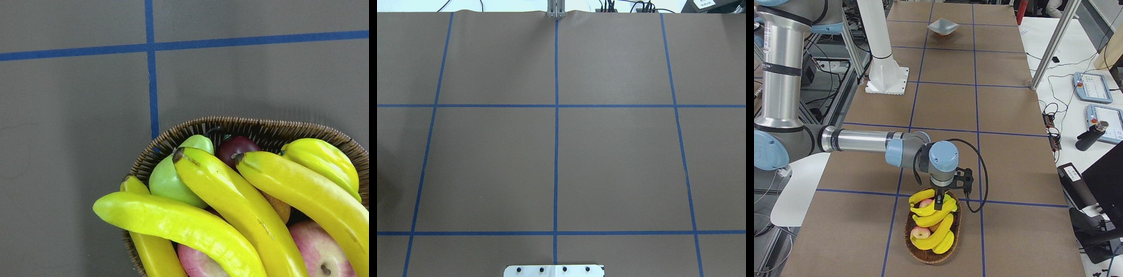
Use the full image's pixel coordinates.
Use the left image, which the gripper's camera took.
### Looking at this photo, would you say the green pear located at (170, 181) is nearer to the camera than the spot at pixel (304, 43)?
Yes

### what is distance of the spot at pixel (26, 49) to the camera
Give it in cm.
35.1 centimeters

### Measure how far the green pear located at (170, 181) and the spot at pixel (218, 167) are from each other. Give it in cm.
5.7 centimeters

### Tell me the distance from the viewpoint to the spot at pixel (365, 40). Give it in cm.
33.9 centimeters

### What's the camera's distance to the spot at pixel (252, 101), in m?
0.346 meters

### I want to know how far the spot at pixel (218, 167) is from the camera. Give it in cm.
24.8 centimeters

